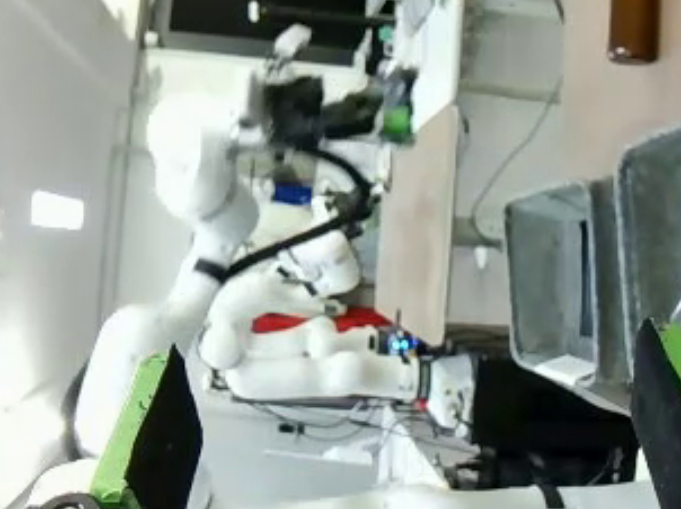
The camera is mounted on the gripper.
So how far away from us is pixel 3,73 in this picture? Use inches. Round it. about 127 in
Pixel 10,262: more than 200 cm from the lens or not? yep
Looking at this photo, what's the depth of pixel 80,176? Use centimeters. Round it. about 438 cm
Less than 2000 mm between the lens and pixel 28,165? nope
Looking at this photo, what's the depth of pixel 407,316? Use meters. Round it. about 2.38 m
